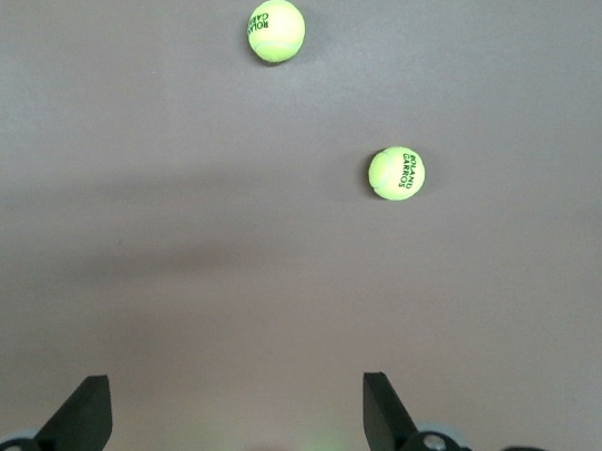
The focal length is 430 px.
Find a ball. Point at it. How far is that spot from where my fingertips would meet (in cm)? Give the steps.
Where the fingertips would meet: at (237, 380), depth ≈ 16.4 cm
Ball: at (276, 23), depth ≈ 48.0 cm
Ahead = object depth - fingertip depth = 48.0 - 16.4 = 31.6 cm
Right of the fingertips ≈ 2.3 cm
Down from the fingertips ≈ -28.5 cm
Straight-line distance = √(ahead² + right² + down²) = √(31.6² + 2.3² + (-28.5)²) = 42.6 cm
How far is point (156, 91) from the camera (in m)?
0.557
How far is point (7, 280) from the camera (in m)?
0.625
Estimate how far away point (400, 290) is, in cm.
63.0
